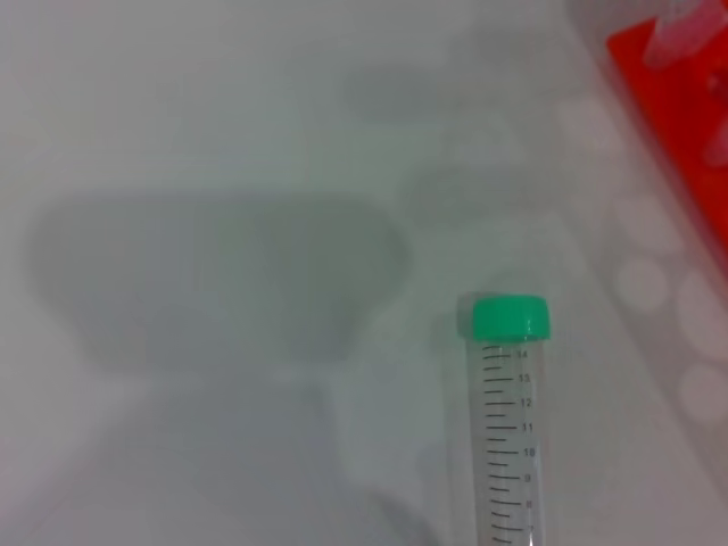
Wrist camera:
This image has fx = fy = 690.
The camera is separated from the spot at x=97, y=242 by 20 cm.
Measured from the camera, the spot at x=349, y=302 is 20 cm away.
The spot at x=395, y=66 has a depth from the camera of 22 cm.
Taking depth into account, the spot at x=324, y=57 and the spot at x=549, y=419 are 13 cm apart.
